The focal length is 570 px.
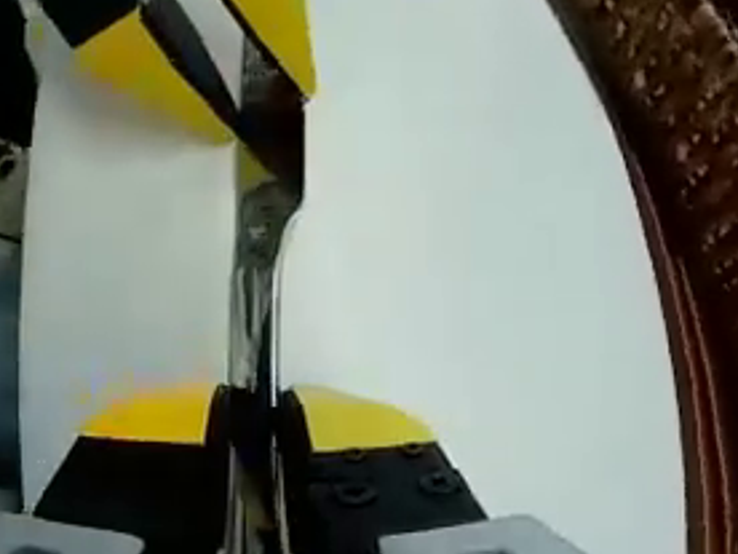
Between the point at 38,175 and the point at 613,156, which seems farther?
the point at 613,156

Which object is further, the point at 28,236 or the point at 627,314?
the point at 627,314

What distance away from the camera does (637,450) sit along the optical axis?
144 mm

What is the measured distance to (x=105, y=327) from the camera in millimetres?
131

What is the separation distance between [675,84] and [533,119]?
0.161 ft

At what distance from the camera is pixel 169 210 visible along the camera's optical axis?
0.144m

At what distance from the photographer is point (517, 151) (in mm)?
170

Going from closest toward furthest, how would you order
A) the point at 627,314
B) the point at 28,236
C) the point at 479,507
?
the point at 479,507 → the point at 28,236 → the point at 627,314

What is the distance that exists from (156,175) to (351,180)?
5.4 cm

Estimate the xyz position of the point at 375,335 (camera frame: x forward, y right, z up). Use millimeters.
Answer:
(143, 2, -15)

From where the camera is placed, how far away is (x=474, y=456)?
5.40 inches

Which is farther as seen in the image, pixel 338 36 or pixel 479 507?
pixel 338 36

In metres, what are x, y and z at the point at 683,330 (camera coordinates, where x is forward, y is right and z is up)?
(0.154, 0.096, -0.021)

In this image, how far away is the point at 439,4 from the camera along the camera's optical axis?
187 mm

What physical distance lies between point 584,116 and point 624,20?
1.39 inches

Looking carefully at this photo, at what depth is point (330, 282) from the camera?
5.73 inches

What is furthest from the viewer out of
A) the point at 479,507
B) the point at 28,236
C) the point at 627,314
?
the point at 627,314

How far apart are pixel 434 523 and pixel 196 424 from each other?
0.144 ft

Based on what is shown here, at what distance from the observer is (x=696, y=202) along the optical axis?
0.150 m

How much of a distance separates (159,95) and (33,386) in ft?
0.269

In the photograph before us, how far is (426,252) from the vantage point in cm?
15.3

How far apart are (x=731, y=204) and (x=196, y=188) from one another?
15.1 centimetres

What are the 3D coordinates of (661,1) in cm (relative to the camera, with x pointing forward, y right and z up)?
(14.3, 9.4, 7.5)
